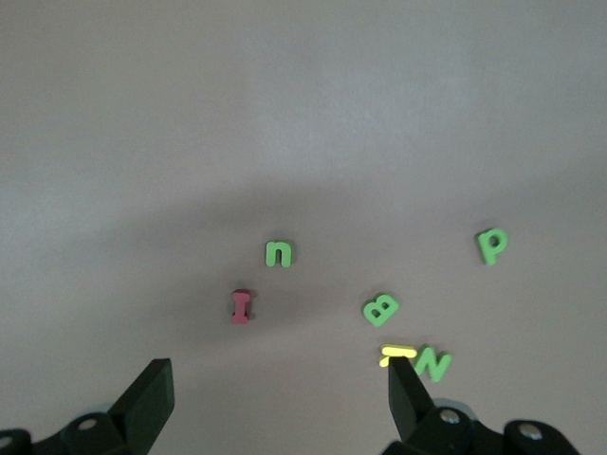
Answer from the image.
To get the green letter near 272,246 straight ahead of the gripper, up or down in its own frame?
You'd move up.
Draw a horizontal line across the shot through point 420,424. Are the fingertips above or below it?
In the shot, the fingertips are above point 420,424.
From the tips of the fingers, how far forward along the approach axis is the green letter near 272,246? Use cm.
It's 16.3 cm.
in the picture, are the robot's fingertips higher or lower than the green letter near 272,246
In the picture, the robot's fingertips appear lower than the green letter near 272,246.
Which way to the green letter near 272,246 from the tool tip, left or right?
From what I can see, left.
